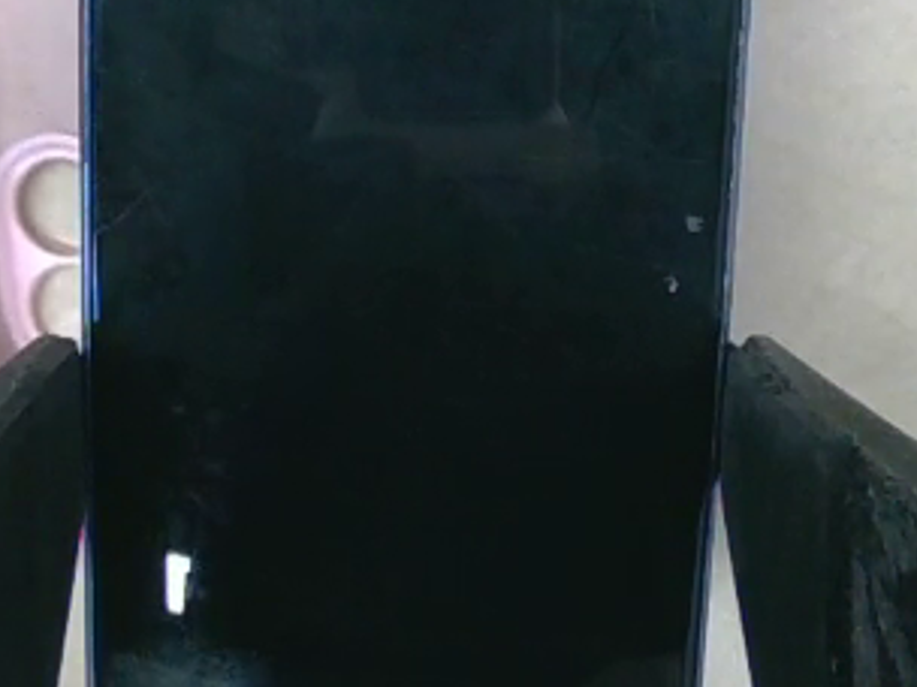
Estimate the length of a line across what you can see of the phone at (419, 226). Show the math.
Physical span ≈ 6.9 cm
Edge pixels: (87, 218), (729, 234)
Apparent span = √((729 - 87)² + (234 - 218)²) = 642 px
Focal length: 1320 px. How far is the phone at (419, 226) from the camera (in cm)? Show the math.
Depth = focal length · physical span / apparent span = 1320 · 6.9 / 642 = 14.2 cm
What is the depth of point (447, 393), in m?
0.144
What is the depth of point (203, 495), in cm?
14.6
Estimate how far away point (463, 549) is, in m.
0.146
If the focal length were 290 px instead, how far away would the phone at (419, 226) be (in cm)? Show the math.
Depth = focal length · physical span / apparent span = 290 · 6.9 / 642 = 3.1 cm
